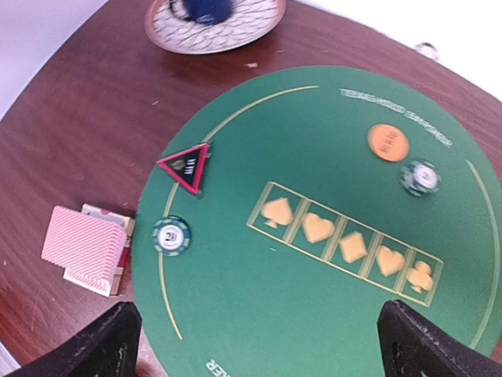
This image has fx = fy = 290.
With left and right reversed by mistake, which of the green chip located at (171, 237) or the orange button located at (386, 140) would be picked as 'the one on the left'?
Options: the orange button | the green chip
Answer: the orange button
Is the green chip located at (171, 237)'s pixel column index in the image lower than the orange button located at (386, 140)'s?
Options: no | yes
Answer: yes
